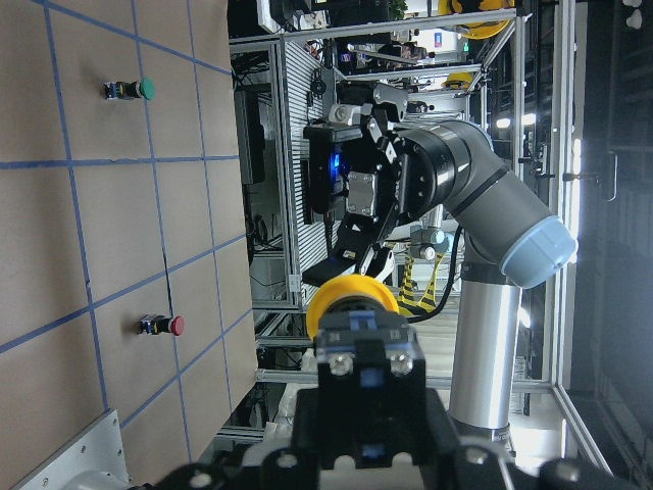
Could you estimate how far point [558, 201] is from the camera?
1487 mm from the camera.

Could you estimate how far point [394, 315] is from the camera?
156 mm from the camera.

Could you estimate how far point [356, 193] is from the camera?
331 mm from the camera.

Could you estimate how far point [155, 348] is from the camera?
981 mm from the camera.

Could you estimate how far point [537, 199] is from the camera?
471 mm from the camera.

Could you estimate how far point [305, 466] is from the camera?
110 mm from the camera.

